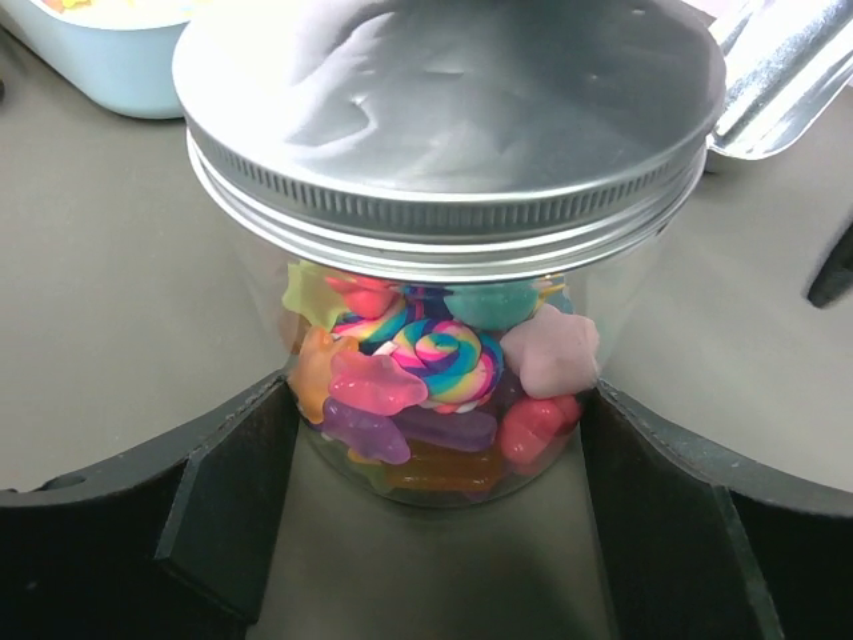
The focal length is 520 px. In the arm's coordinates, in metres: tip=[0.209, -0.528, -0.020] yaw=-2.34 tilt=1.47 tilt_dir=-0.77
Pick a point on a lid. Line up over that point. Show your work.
Lid: at (436, 140)
Going straight down, the gripper lands at: (436, 387)
Offset right in the image ≈ -0.004 m
Offset up in the image ≈ -0.006 m (measured parallel to the ground, though from here the point appears above the landing spot)
Image right, in the arm's axes = (cos(yaw), sin(yaw)) = (cos(-2.34), sin(-2.34)) = (-0.696, -0.718)
Image up, in the arm's axes = (-sin(yaw), cos(yaw)) = (0.718, -0.696)
Move = offset right * image right + offset up * image up = -0.004 * (-0.696, -0.718) + (-0.006) * (0.718, -0.696) = (-0.002, 0.007) m
New position = tip + move = (0.209, -0.528) + (-0.002, 0.007) = (0.207, -0.521) m
Distance to move = sqrt((-0.002)^2 + 0.007^2) = 0.007 m
Lined up to begin with (within 0.02 m)? 0.007 < 0.02, so yes
